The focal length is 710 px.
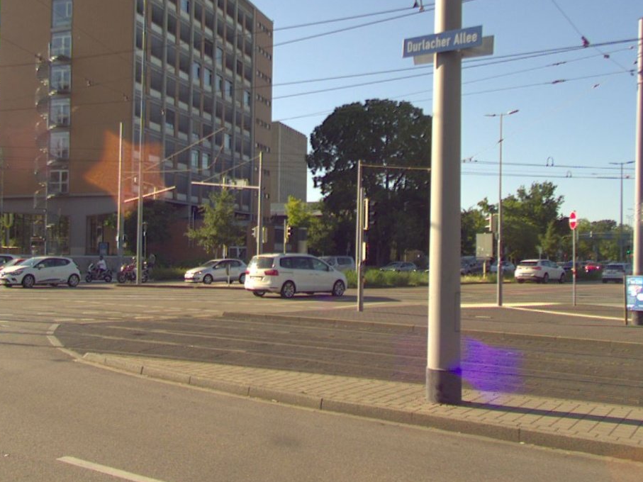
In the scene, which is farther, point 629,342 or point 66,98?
point 66,98

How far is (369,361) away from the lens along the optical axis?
38.6ft

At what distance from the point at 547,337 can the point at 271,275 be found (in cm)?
1306

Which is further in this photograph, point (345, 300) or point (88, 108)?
point (88, 108)

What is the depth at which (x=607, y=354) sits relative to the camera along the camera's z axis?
13.7 m

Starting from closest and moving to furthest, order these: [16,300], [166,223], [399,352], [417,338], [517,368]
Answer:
1. [517,368]
2. [399,352]
3. [417,338]
4. [16,300]
5. [166,223]

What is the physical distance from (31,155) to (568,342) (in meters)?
71.4

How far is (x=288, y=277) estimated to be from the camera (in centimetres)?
2729

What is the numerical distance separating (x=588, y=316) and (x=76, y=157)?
204 feet

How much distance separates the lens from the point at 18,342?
12.7m

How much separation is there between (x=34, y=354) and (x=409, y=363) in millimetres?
6071

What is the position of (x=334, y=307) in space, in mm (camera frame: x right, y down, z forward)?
(380, 2096, 23243)

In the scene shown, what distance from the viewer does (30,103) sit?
247 feet

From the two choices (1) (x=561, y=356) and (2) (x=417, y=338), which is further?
(2) (x=417, y=338)

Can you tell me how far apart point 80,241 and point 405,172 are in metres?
36.7

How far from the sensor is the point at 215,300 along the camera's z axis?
84.4 feet

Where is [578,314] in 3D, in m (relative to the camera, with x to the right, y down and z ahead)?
(7.87, 2.21, 23.47)

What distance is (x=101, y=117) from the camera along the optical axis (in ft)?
238

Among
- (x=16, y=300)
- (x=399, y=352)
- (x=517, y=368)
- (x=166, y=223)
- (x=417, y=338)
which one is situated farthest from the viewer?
(x=166, y=223)

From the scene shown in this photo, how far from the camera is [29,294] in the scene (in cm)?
2694

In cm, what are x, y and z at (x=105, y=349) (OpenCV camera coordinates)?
(-381, 186, 1212)

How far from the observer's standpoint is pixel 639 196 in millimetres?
19520

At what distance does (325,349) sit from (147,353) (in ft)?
11.1
